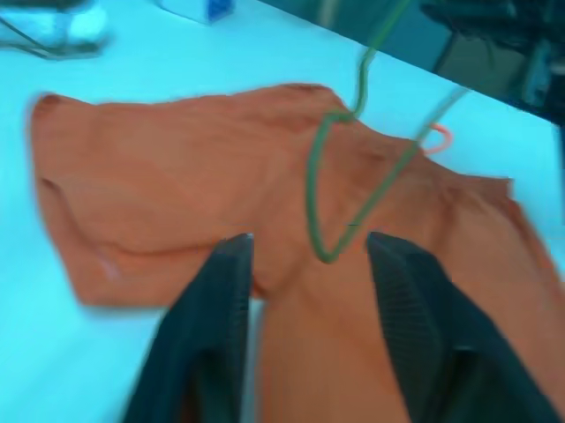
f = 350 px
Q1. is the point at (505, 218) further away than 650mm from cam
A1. Nope.

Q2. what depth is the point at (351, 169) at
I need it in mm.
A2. Depth: 337mm.

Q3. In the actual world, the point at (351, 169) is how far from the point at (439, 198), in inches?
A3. About 3.4in apart.

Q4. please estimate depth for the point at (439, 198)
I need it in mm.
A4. 329mm, roughly.

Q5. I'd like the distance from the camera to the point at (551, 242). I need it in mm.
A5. I'd estimate 346mm.

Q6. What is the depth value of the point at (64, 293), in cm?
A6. 20.6cm.

